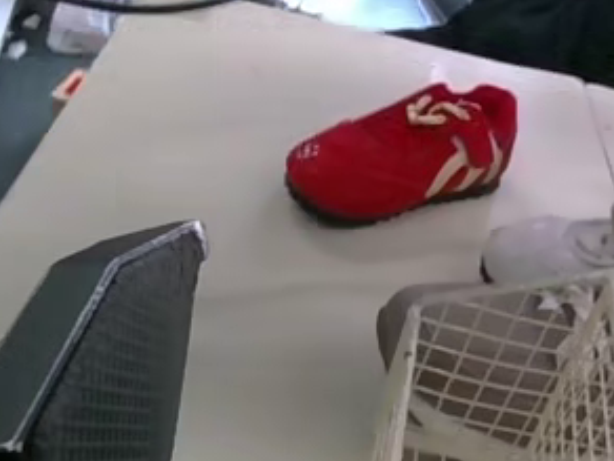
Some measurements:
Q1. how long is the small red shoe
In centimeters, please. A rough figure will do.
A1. 16 cm

